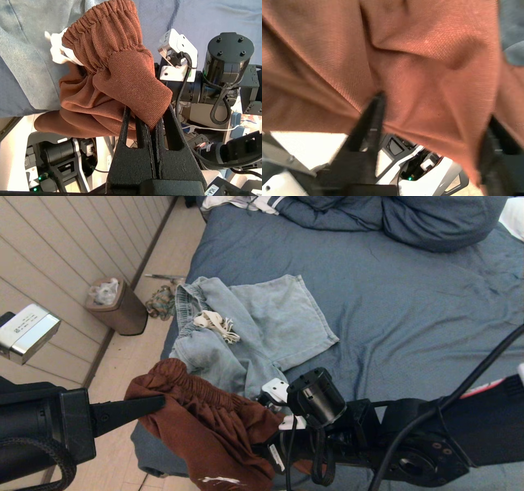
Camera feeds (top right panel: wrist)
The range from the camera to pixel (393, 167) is 69 cm.
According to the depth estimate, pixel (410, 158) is 68 cm from the camera.
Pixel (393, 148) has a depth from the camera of 70 cm.
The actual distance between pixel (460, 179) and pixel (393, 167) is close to 26 cm.
